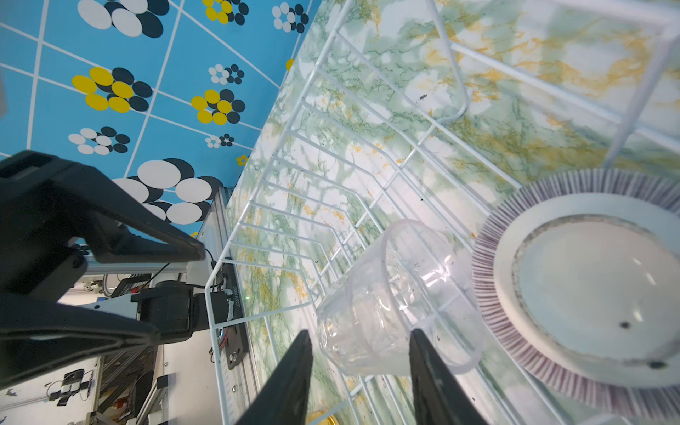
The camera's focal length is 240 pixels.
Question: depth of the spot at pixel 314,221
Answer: Depth: 34.3cm.

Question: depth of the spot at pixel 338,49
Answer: Depth: 36.9cm.

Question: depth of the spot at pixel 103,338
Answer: Depth: 11.0cm.

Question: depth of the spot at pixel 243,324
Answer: Depth: 43.9cm.

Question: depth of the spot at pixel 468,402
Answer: Depth: 6.0cm.

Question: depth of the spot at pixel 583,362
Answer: Depth: 9.2cm.

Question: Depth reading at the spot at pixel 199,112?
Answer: 51.8cm from the camera.

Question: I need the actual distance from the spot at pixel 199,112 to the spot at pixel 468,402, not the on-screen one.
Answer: About 64.0cm apart.

